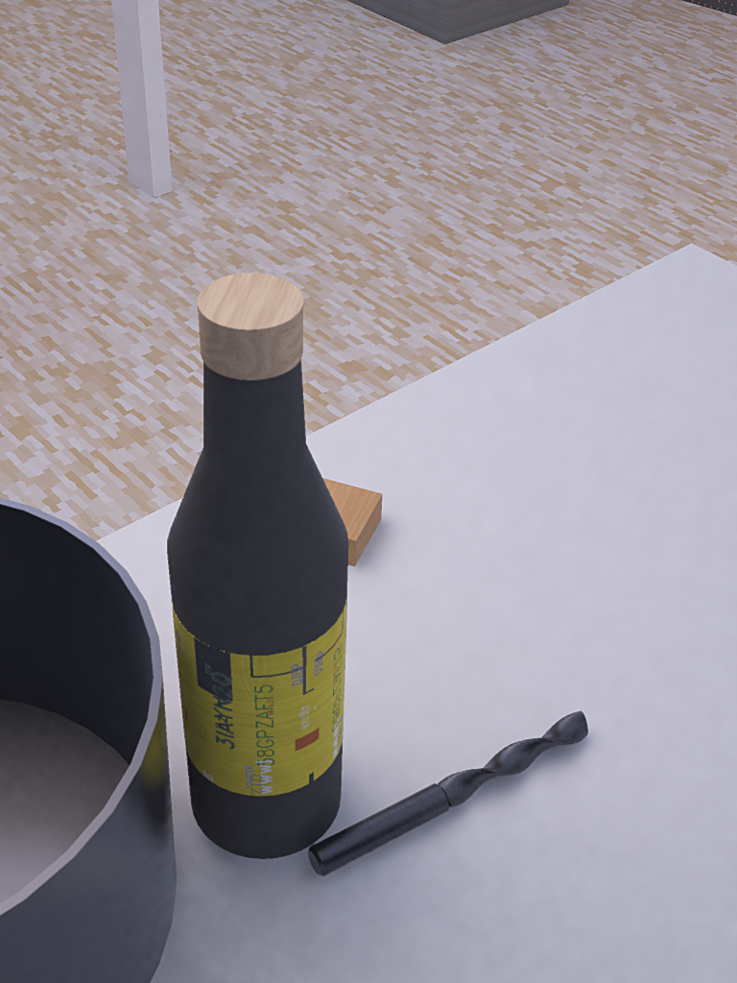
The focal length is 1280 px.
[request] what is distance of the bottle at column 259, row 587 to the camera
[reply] 40.0 centimetres.
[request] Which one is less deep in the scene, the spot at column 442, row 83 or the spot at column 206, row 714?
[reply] The spot at column 206, row 714.
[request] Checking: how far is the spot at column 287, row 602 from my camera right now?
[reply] 40.4 centimetres.
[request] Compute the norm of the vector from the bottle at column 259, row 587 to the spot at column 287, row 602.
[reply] 1.1 centimetres.
